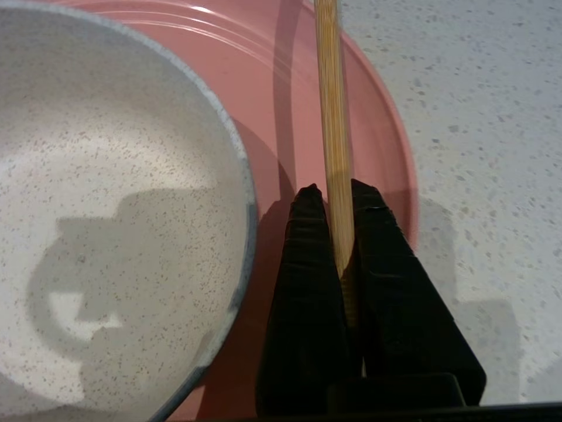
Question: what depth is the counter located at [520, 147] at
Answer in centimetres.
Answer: about 17 cm

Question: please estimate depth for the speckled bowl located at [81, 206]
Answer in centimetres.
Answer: about 14 cm

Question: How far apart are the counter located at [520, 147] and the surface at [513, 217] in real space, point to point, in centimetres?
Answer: about 4 cm

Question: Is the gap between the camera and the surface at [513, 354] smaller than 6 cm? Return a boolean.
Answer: false

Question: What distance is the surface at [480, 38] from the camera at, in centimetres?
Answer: about 19 cm

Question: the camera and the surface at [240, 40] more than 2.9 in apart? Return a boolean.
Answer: true

